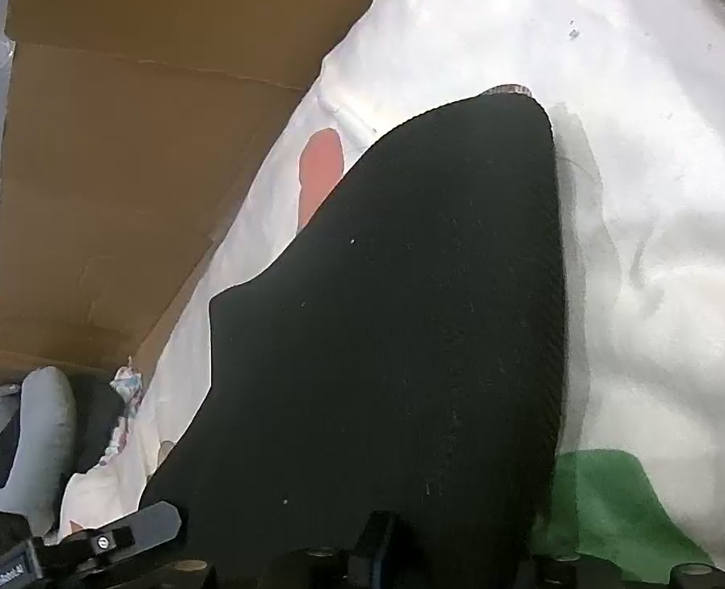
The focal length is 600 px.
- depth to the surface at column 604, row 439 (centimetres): 12
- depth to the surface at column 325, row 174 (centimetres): 29
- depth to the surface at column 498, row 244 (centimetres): 13
